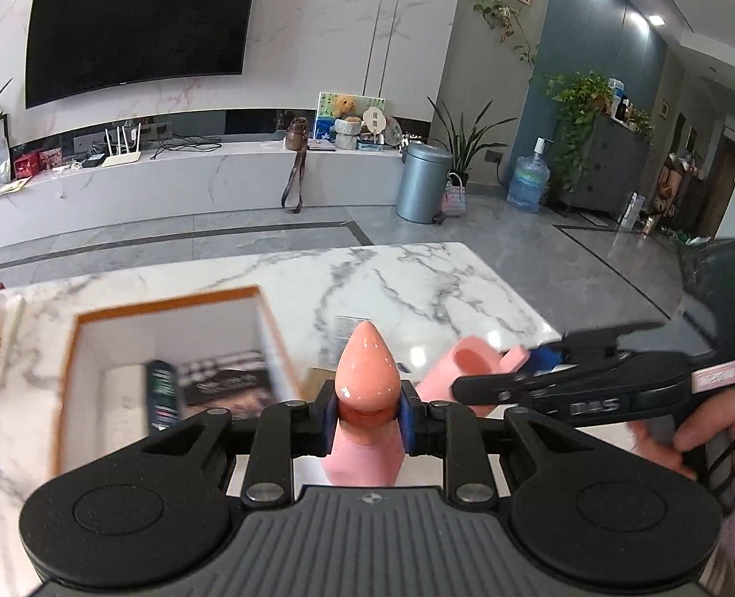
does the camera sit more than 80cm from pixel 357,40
yep
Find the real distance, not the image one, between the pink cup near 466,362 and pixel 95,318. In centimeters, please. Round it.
36cm
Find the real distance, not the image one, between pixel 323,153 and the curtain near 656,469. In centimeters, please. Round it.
can't see any curtain
